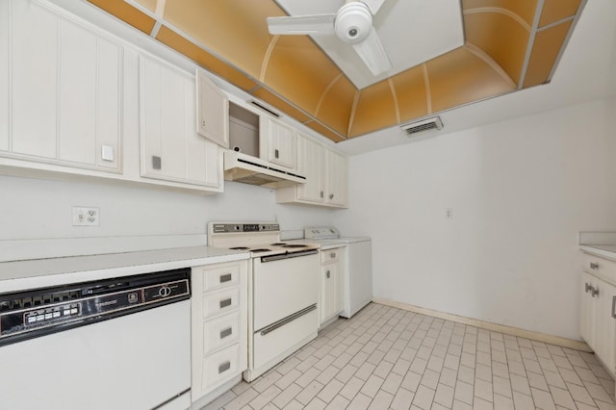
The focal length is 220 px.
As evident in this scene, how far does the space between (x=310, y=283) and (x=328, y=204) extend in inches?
49.8

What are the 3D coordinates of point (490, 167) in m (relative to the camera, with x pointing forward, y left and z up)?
(2.48, -2.07, 0.42)

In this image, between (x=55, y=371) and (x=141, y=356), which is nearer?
(x=55, y=371)

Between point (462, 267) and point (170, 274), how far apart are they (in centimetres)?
297

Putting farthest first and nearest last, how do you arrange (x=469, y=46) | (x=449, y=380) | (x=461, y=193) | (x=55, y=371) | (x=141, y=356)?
(x=461, y=193), (x=469, y=46), (x=449, y=380), (x=141, y=356), (x=55, y=371)

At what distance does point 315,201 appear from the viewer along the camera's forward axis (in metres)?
2.85

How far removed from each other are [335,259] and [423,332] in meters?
1.19

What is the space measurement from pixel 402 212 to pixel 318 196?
1.22 meters

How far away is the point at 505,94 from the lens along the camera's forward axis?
6.48 ft

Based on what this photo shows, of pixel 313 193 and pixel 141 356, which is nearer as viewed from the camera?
pixel 141 356

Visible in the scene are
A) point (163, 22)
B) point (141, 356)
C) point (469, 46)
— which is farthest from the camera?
point (469, 46)

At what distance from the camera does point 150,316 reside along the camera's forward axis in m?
1.11

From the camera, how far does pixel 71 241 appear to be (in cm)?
132

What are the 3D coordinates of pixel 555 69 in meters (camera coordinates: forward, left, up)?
(1.65, -1.87, 1.02)

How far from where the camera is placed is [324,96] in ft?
8.10

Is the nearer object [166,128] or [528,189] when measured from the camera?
[166,128]

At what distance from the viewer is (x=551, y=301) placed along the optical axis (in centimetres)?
215

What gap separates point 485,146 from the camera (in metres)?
2.51

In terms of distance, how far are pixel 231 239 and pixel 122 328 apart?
115 centimetres

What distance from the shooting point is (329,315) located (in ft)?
7.84

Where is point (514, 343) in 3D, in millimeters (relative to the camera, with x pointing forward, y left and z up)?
(2125, -2008, -1343)

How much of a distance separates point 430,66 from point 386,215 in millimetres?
1837

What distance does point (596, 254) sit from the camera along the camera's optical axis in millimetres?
1720
